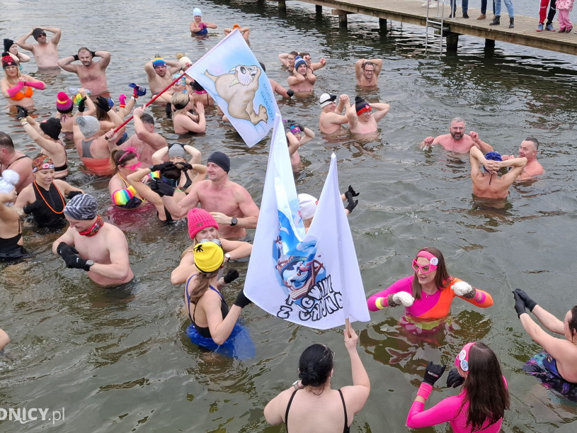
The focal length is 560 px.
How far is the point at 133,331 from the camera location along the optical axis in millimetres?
6267

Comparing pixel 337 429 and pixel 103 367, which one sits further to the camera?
pixel 103 367

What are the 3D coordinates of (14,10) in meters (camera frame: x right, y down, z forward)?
(-13.45, -10.12, 27.08)

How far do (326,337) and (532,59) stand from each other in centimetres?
1581

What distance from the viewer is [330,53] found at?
20023mm

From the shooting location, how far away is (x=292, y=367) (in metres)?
5.78

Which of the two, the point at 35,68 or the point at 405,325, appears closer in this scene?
the point at 405,325

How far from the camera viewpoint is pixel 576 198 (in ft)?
30.3

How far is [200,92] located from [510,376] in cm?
998

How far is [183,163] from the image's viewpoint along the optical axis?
25.6 feet

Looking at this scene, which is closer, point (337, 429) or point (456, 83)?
point (337, 429)

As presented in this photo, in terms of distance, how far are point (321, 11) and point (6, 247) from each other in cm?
2285

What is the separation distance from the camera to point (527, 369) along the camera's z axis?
549 centimetres

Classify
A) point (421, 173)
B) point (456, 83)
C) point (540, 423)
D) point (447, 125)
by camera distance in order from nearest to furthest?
point (540, 423) → point (421, 173) → point (447, 125) → point (456, 83)

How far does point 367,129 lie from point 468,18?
9.91 m

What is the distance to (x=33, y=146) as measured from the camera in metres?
11.7

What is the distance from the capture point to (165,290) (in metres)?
7.01

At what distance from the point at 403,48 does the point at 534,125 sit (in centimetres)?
944

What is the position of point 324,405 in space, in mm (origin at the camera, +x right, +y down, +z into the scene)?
(264, 1387, 4097)

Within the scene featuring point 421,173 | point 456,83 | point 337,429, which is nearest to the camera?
point 337,429

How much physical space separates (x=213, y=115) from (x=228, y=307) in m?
8.96

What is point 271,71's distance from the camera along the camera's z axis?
1745 centimetres

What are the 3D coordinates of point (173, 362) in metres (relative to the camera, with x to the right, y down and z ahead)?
(-1.21, 1.53, 5.81)
